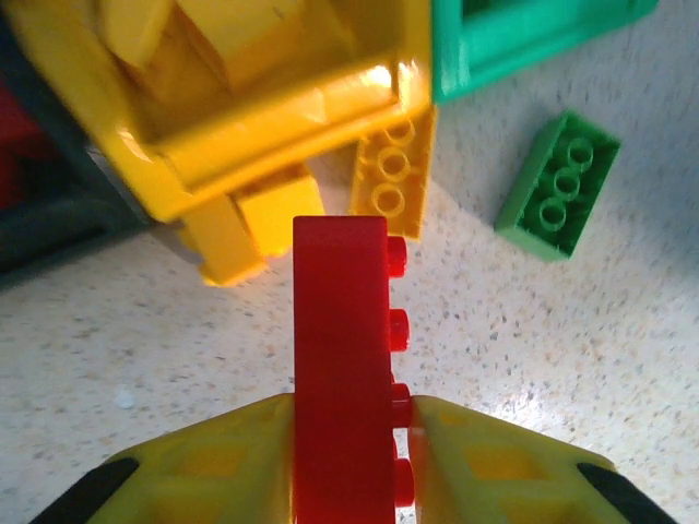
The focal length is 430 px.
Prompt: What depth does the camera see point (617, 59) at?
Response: 22.7 cm

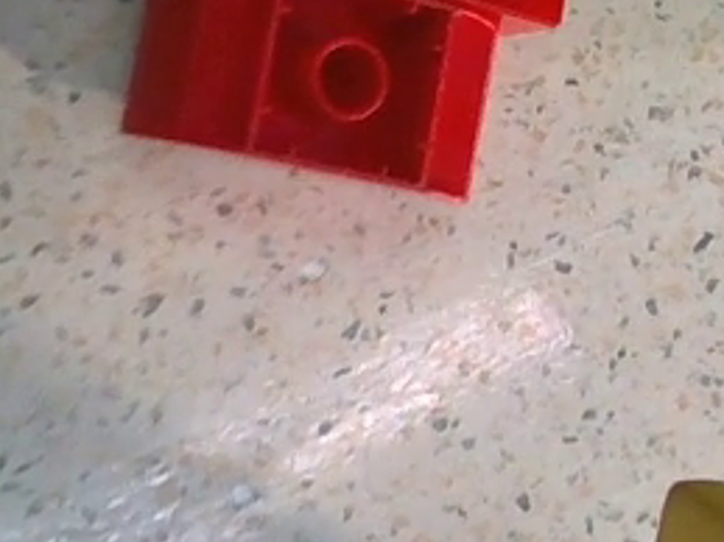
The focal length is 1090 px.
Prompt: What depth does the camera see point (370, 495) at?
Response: 20.8 cm

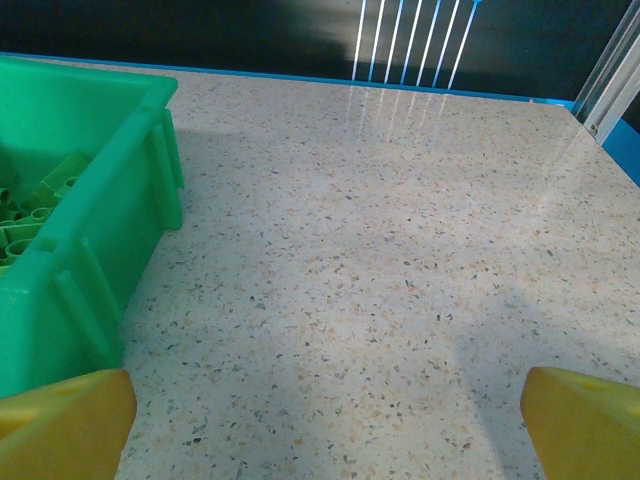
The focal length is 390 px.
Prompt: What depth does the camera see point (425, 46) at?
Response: 41.3 cm

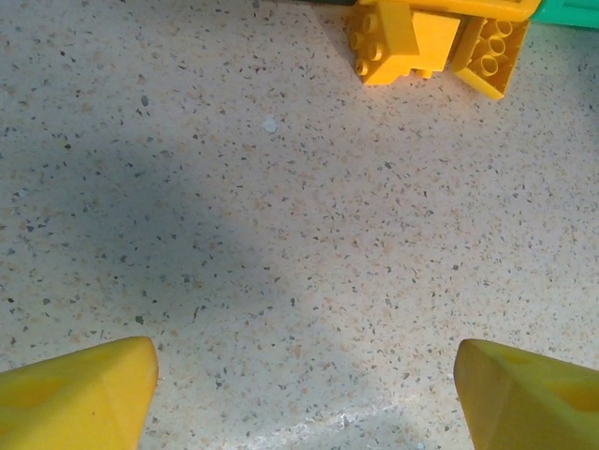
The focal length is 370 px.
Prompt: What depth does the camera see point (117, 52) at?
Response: 17.8 cm

